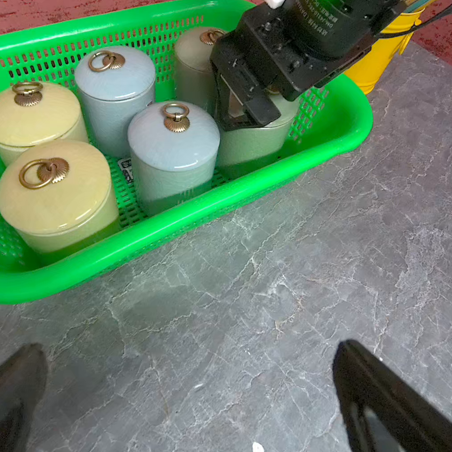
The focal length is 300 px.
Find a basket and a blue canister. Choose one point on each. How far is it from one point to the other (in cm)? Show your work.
Basket: at (88, 274), depth ≈ 18.1 cm
Blue canister: at (171, 153), depth ≈ 24.1 cm
Difference across the image ≈ 8.7 cm
Depth difference = 24.1 - 18.1 = 6.0 cm
Distance = sqrt(difference across the image^2 + depth difference^2) = sqrt(8.7^2 + 6.0^2) = 10.6 cm
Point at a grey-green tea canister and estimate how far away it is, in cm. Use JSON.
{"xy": [256, 142], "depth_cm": 29.1}
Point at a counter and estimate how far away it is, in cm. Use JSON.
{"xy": [320, 267], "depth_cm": 29.8}
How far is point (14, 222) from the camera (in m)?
0.20
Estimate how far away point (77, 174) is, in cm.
21.7
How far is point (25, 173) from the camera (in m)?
0.21
